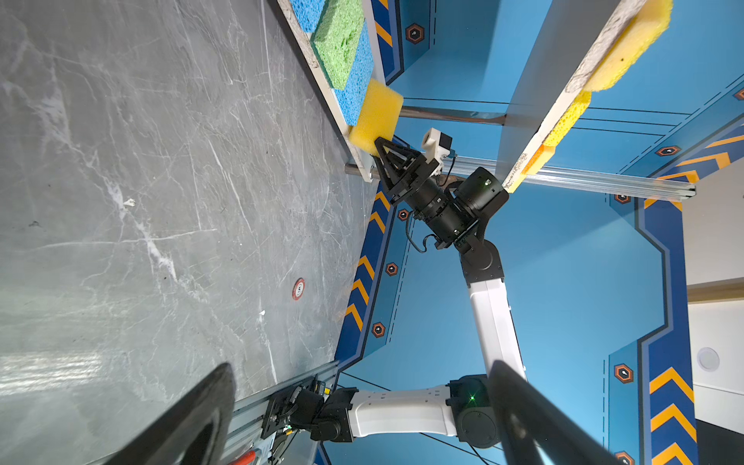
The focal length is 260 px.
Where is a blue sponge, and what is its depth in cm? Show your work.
Position in the image: (350, 97)
Opposite edges: (342, 115), (368, 33)
Span in the image = sqrt((368 - 342)^2 + (115 - 33)^2) = 86 px
Actual span: about 13.0 cm
Distance from the camera = focal length * actual span / span in the image = 260 * 13.0 / 86 = 39.3 cm
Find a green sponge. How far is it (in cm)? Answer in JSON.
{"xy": [337, 34], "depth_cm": 30.9}
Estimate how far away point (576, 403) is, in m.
0.707
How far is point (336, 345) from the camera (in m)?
0.807
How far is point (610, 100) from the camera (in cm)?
61.9
